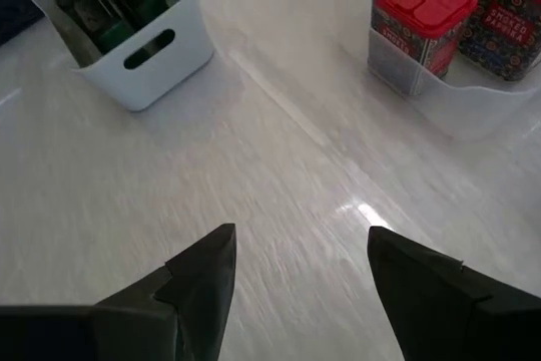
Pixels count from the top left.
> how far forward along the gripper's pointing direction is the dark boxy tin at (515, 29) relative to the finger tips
0.179 metres
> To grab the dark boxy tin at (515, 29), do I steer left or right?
right
